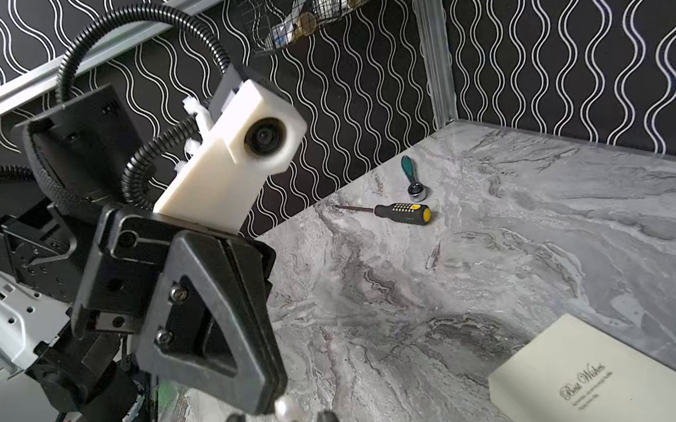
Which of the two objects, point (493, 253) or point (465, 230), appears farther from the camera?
point (465, 230)

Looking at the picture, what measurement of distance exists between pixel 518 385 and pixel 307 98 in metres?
0.59

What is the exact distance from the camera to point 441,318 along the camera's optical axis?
0.41 meters

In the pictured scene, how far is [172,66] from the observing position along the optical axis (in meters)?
0.60

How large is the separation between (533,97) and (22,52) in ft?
2.81

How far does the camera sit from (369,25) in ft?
2.40

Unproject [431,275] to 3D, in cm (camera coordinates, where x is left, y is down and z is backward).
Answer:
(-11.6, 7.9, -46.6)

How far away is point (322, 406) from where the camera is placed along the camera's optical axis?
35.7 cm

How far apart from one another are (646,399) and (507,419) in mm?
91

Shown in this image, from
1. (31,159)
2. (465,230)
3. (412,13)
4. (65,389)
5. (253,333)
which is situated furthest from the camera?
(412,13)

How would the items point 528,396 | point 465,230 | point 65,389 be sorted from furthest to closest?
point 465,230, point 65,389, point 528,396

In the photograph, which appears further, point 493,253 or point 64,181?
point 493,253

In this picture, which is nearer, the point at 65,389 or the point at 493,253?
the point at 65,389

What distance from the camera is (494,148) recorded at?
66.7cm

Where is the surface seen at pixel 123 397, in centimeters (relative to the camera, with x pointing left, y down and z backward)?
(27.4, 22.2, -38.9)

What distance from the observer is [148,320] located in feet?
0.49

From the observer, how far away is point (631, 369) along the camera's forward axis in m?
0.28

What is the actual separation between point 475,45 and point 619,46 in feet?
0.77

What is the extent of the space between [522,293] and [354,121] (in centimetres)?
49.2

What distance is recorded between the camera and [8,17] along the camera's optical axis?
482mm

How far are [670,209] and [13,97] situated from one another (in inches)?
35.37

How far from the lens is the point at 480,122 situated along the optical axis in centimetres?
78.8

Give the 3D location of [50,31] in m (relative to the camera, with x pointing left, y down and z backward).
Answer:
(0.464, -0.271, -0.509)
